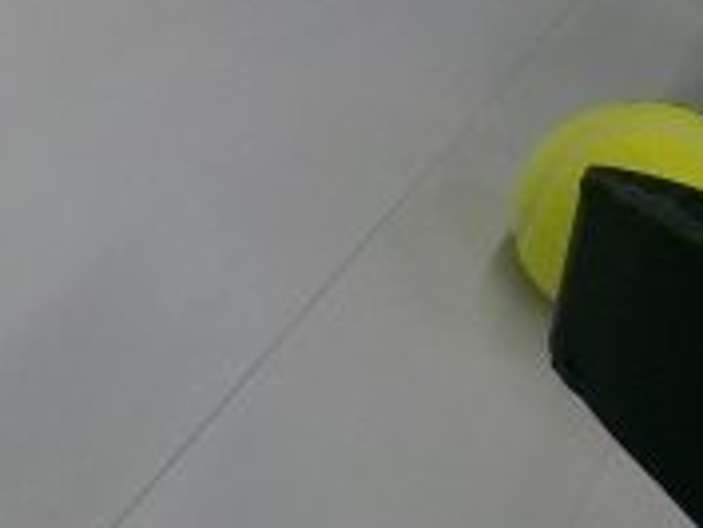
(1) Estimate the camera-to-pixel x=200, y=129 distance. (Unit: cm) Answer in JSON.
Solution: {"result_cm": 29.2}
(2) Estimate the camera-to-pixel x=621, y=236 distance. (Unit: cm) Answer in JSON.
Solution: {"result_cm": 9.8}
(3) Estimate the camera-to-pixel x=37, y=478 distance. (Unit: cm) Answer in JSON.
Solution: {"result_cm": 20.2}
